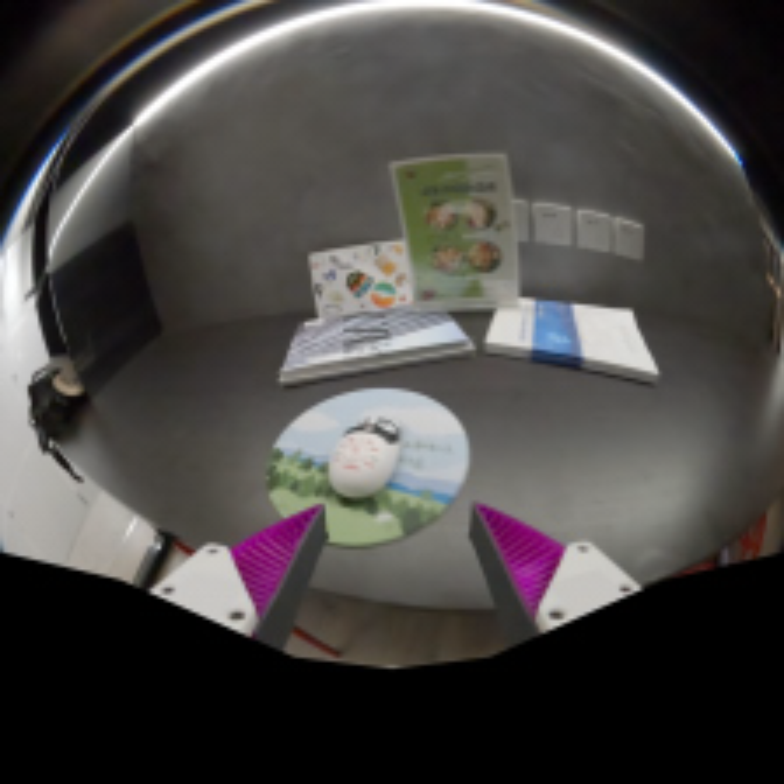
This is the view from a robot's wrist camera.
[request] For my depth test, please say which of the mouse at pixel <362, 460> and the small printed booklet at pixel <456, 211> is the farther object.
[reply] the small printed booklet
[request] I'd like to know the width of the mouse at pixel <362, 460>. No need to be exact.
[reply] 6 centimetres
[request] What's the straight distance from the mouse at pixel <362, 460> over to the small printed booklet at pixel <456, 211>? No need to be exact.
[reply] 46 centimetres
